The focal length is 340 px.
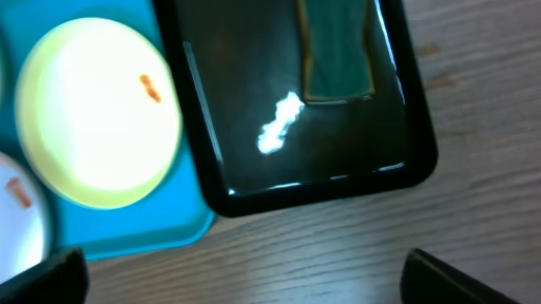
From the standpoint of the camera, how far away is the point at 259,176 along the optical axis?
0.315 m

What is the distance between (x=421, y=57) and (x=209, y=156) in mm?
196

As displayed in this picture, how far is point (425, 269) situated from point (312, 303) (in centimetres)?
26.9

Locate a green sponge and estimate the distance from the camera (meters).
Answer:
[335,37], 0.263 meters

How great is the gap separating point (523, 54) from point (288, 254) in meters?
0.248

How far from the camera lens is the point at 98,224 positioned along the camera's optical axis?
36.1 cm

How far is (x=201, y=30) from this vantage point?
0.303 m

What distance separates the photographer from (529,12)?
261mm

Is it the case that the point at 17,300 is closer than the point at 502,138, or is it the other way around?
the point at 17,300

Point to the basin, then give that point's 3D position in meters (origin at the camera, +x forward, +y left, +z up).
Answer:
(404, 158), at (0.291, -0.109, -0.005)

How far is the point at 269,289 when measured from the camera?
33.7cm

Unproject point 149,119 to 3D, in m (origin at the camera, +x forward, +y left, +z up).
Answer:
(0.326, 0.119, 0.032)

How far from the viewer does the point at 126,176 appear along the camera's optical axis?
34.0cm

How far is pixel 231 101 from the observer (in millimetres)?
309

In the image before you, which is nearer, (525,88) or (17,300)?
(17,300)

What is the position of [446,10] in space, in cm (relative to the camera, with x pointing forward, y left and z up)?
(27.0, -13.5, 10.9)

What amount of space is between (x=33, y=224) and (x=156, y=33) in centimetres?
26.6

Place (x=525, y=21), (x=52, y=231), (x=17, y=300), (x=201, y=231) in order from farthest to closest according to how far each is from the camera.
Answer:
(x=52, y=231) > (x=201, y=231) > (x=525, y=21) > (x=17, y=300)

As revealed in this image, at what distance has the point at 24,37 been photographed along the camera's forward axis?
0.341 metres
